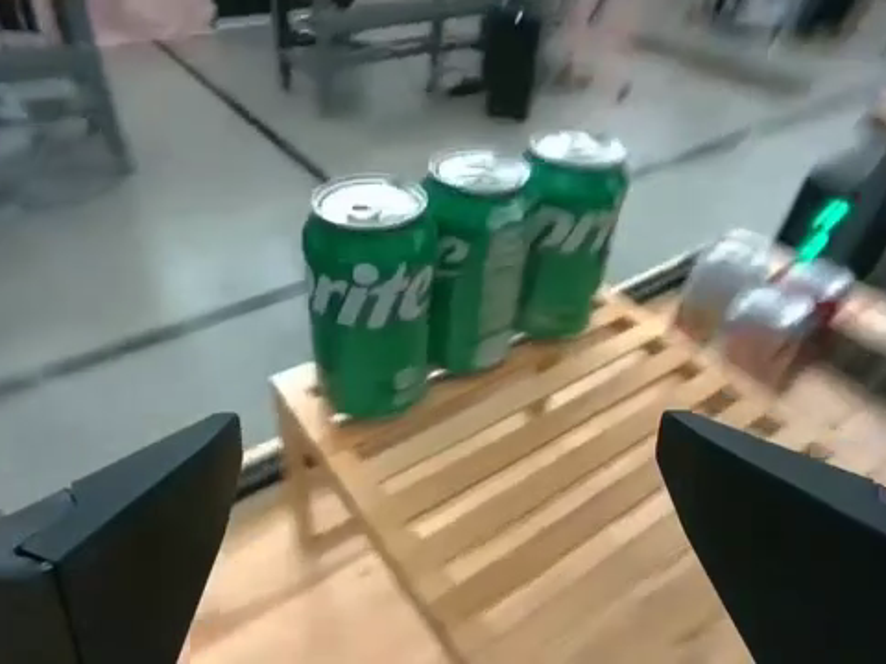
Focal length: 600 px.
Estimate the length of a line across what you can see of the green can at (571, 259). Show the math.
True span ≈ 12.7 cm
Edge pixels: (567, 336), (579, 132)
Span in the image = √((579 − 567)² + (336 − 132)²) = 204 px
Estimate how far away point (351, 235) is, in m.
0.266
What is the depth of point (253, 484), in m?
0.499
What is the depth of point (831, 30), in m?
4.473
